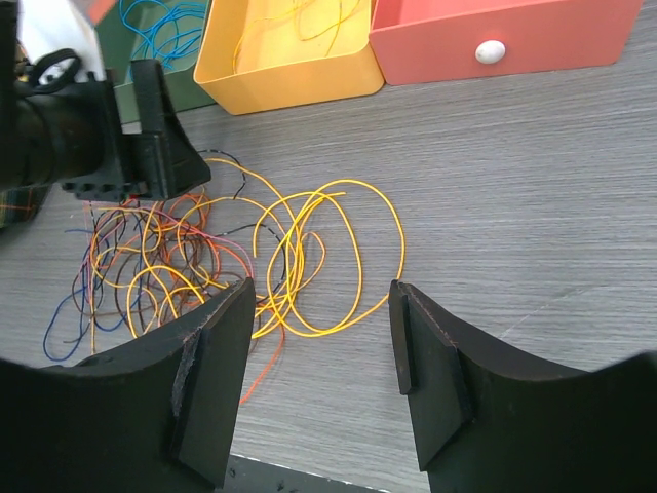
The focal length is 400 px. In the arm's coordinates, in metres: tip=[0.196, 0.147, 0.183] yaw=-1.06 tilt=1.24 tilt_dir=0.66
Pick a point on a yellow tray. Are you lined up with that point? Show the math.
Yellow tray: pixel (281, 69)
Going straight down, the gripper lands at: (416, 342)
Gap right in the image ≈ -0.092 m
Gap up in the image ≈ 0.234 m
Image right, in the arm's axes = (cos(yaw), sin(yaw)) = (cos(-1.06), sin(-1.06)) = (0.489, -0.872)
Image up, in the arm's axes = (-sin(yaw), cos(yaw)) = (0.872, 0.489)
Move = gap right × image right + gap up × image up = -0.092 × (0.489, -0.872) + 0.234 × (0.872, 0.489) = (0.159, 0.195) m
New position = tip + move = (0.196, 0.147) + (0.159, 0.195) = (0.355, 0.342) m
Length of the move = √(0.159² + 0.195²) = 0.252 m
Lined up (within 0.02 m)? 0.252 ≥ 0.02, so no
